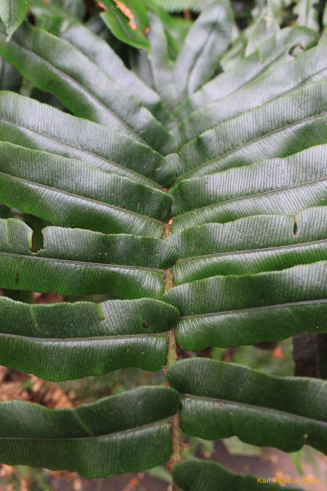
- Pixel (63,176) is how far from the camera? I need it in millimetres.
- About 239 millimetres.
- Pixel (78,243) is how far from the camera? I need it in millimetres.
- About 228 millimetres.
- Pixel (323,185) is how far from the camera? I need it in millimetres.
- About 232 millimetres.
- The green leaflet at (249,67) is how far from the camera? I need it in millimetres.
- About 293 millimetres.
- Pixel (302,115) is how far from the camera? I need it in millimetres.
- About 247 millimetres.
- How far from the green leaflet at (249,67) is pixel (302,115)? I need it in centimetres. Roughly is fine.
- Estimated: 7 centimetres.
